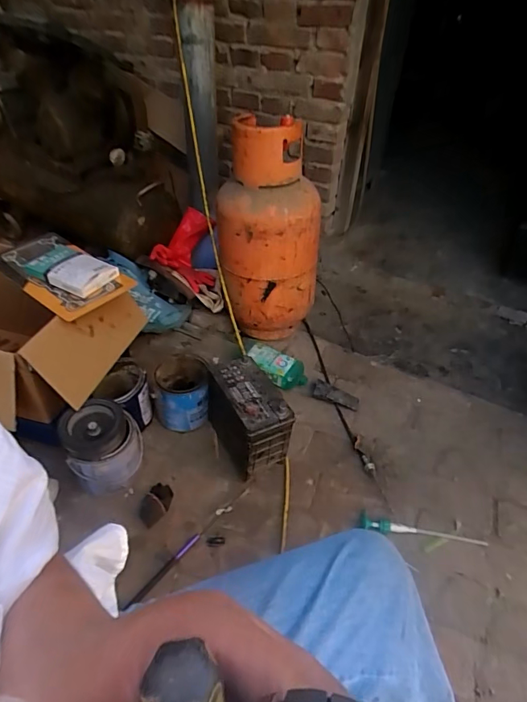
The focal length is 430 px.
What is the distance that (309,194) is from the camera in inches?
47.53

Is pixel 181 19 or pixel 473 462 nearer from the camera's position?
pixel 473 462

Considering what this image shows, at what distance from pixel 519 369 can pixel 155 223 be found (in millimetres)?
1301

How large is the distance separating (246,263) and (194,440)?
1.699 feet

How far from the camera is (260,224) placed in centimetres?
115.9

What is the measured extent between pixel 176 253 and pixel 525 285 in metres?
1.244

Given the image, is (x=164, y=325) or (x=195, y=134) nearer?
(x=164, y=325)

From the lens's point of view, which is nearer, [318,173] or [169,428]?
[169,428]

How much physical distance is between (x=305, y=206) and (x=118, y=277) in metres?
0.539

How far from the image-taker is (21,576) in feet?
0.844

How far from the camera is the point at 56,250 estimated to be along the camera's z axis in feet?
3.760

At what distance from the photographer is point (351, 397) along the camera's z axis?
1.274 metres

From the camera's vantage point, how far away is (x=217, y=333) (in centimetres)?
149.6

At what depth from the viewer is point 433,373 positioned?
53.17 inches

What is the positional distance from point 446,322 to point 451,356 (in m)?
0.206

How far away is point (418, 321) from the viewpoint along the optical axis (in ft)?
5.149

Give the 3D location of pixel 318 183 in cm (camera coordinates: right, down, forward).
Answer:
(19.6, -59.7, 152.5)

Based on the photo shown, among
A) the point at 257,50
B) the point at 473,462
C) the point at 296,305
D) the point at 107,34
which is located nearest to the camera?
the point at 473,462

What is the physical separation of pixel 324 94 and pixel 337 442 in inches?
43.33

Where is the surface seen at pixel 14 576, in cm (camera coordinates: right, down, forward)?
(-14.8, 13.4, 25.4)

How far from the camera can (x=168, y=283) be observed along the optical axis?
4.740 feet

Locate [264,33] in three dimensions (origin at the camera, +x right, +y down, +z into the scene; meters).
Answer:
(0.003, -1.037, 1.397)

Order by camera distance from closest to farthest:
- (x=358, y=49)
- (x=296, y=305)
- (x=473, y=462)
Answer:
(x=358, y=49) → (x=473, y=462) → (x=296, y=305)
